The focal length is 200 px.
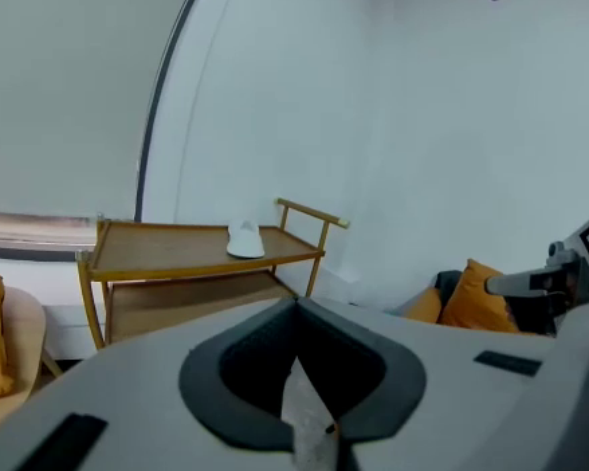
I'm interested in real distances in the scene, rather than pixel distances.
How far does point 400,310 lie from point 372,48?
162.4 cm

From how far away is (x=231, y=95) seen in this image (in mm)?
576

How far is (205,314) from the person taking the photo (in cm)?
59.5

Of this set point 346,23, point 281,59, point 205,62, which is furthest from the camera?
point 346,23

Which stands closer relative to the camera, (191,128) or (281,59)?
(191,128)

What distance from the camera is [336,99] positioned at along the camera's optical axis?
0.886 metres

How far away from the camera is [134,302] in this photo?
0.517 metres

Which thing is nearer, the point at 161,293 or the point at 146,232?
the point at 146,232

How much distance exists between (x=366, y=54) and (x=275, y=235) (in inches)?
48.96

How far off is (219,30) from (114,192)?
27.54 inches

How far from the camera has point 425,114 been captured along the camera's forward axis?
820mm

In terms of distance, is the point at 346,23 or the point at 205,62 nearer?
the point at 205,62

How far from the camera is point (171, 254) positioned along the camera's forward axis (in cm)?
45.1

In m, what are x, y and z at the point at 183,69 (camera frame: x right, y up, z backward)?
(-0.347, 0.491, -0.437)

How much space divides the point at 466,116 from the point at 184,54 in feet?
4.004

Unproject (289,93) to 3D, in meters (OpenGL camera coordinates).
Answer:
(-0.023, 0.591, -0.712)

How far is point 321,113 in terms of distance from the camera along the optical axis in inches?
33.83

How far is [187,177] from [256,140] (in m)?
0.298

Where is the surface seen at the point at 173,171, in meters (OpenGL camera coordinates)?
(-0.383, 0.192, -0.558)

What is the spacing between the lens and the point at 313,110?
82.5 cm

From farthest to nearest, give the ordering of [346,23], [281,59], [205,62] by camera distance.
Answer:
[346,23], [281,59], [205,62]

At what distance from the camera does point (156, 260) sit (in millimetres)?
401

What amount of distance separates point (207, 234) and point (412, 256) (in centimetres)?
96.9
